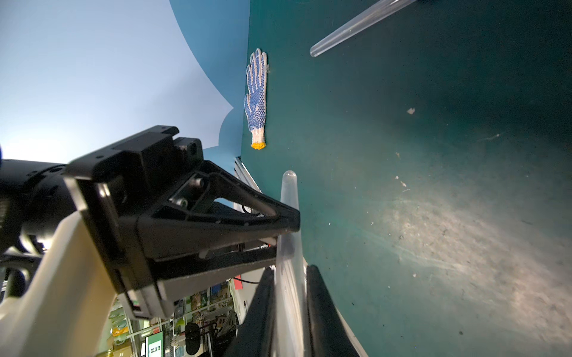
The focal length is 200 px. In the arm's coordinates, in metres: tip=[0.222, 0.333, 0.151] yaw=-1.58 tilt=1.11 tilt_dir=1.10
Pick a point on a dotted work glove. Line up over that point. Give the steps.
Dotted work glove: pixel (256, 98)
Where the gripper would land: (437, 230)
Offset right in the image ≈ -0.366 m
Offset up in the image ≈ 0.178 m
Image right, in the arm's axes = (cos(yaw), sin(yaw)) = (cos(-1.58), sin(-1.58)) = (-0.009, -1.000)
Image up, in the arm's axes = (-sin(yaw), cos(yaw)) = (1.000, -0.009)
Move = offset right × image right + offset up × image up = -0.366 × (-0.009, -1.000) + 0.178 × (1.000, -0.009) = (0.181, 0.364) m
New position = tip + move = (0.222, 0.333) + (0.181, 0.364) = (0.403, 0.697) m
Distance to move = √(0.181² + 0.364²) = 0.407 m
Lined up to begin with (within 0.02 m)? 0.407 ≥ 0.02, so no
